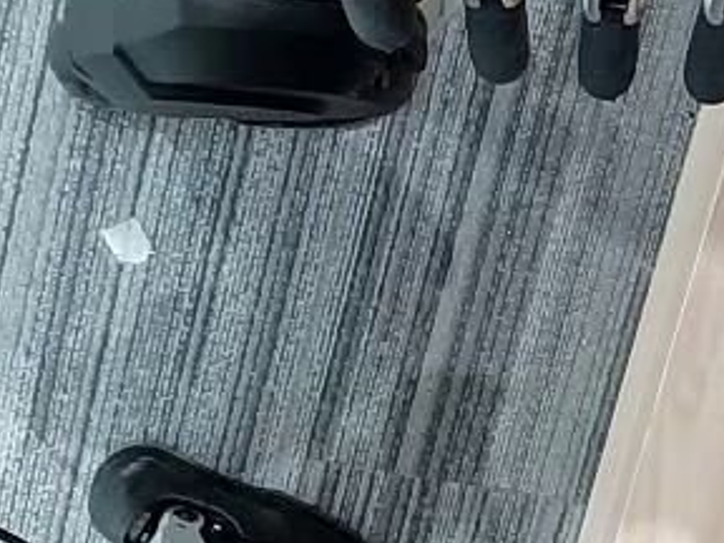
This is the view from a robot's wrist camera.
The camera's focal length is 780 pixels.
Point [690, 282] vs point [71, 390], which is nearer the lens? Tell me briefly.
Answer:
The nearer one is point [690, 282].
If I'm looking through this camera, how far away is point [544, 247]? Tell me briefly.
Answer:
The camera is 53.9 cm from point [544, 247].
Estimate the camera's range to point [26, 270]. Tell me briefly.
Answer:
Around 55.9 cm.
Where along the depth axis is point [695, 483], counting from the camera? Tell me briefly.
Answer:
Close to 48.5 cm.
